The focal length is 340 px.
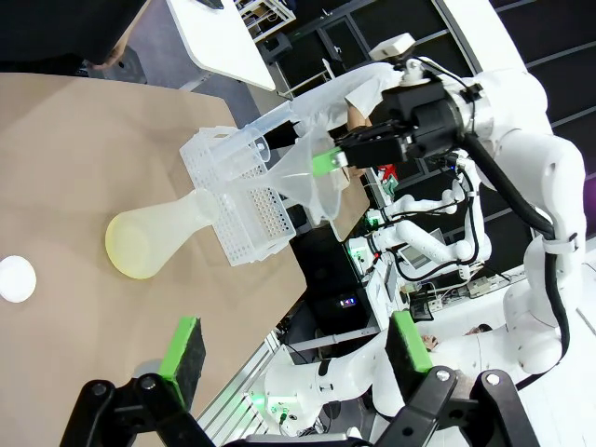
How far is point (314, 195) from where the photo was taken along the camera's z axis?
361 mm

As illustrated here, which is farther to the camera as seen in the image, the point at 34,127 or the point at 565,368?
the point at 565,368

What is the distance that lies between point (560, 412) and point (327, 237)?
241.6 centimetres

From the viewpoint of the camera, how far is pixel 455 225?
445.6cm

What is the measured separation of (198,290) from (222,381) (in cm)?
16.5

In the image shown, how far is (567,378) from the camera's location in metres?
2.059

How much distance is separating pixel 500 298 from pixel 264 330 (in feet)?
14.552

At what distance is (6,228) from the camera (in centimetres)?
29.1

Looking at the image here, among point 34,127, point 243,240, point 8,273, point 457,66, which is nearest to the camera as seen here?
point 8,273

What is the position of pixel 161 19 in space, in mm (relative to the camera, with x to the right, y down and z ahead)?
(-1149, -1785, 2304)

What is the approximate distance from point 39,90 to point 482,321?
15.051ft

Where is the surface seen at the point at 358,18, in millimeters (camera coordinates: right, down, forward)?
(893, -3039, 4130)

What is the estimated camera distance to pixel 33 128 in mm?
353

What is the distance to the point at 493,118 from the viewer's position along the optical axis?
351 mm

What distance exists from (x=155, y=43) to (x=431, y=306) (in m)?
4.710

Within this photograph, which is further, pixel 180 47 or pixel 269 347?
pixel 180 47

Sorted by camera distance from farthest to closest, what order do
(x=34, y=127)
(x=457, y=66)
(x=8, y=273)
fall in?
(x=457, y=66)
(x=34, y=127)
(x=8, y=273)

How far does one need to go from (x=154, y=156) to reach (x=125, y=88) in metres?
0.156

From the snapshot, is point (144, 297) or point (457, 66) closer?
point (144, 297)

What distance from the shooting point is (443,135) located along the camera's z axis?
353mm

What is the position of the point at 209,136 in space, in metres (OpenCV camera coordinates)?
(-0.180, -0.193, 0.666)

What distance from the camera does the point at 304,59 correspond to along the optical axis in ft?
14.931

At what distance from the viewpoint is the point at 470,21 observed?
11.185 ft
